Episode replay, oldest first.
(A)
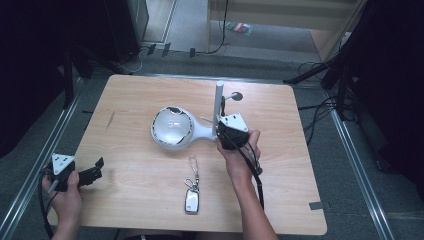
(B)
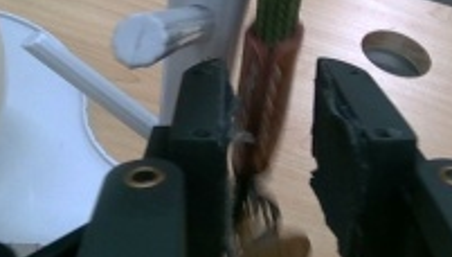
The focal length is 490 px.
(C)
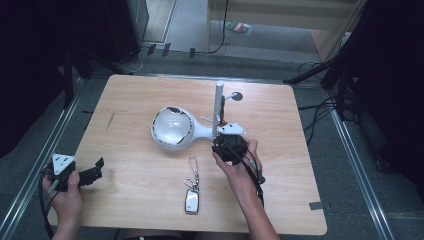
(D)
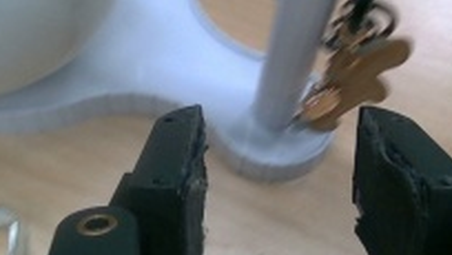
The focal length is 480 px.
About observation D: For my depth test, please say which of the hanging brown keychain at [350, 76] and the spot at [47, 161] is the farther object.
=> The spot at [47, 161].
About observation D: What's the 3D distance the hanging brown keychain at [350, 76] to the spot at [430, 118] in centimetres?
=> approx 8.1 centimeters
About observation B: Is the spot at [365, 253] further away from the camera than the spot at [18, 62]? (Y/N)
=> N.
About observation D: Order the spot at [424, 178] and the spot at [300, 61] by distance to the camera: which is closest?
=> The spot at [424, 178] is closest.
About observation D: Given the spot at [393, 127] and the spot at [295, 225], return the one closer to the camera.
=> The spot at [393, 127] is closer.
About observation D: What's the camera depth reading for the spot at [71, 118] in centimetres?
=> Its depth is about 21.9 centimeters.
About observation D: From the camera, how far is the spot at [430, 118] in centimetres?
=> The spot at [430, 118] sits about 23.9 centimeters away.
